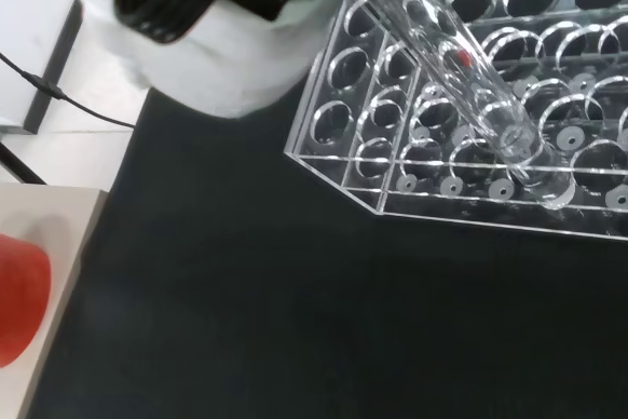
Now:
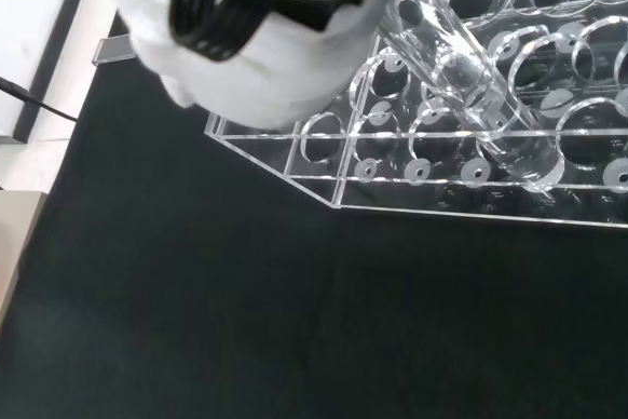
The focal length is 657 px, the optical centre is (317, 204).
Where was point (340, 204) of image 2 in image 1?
[383, 211]
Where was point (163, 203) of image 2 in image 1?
[220, 204]
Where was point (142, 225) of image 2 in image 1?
[201, 222]
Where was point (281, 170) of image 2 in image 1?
[339, 183]
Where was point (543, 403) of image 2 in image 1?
[552, 377]
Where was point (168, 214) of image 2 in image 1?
[225, 214]
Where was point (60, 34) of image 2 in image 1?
[73, 28]
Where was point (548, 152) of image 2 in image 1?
[562, 178]
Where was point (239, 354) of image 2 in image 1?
[292, 335]
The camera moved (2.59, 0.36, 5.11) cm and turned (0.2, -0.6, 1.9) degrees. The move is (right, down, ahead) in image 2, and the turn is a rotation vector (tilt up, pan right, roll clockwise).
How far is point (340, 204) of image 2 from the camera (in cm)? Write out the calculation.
In image 1: (383, 211)
Lens distortion: small
With the camera's turn undone = (383, 211) rotated by (-0.2, 0.6, -1.9) degrees = (390, 211)
Shift in x = 390 - 340 = 50 px
Pixels from centre = 390 - 317 = 73 px
Depth = (focal length × move right - pixels from centre × move ahead) / shift = (657 × 2.59 - 73 × 5.11) / 50 = (1701.63 - 373.03) / 50 = 1328.6 / 50 = 26.6 cm
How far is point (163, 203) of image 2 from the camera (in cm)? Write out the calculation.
In image 1: (220, 204)
Lens distortion: small
With the camera's turn undone = (220, 204) rotated by (-0.2, 0.6, -1.9) degrees = (227, 209)
Shift in x = 227 - 163 = 64 px
Pixels from centre = 227 - 317 = -90 px
Depth = (focal length × move right - pixels from centre × move ahead) / shift = (657 × 2.59 - (-90) × 5.11) / 64 = (1701.63 - (-459.9)) / 64 = 2161.53 / 64 = 33.8 cm
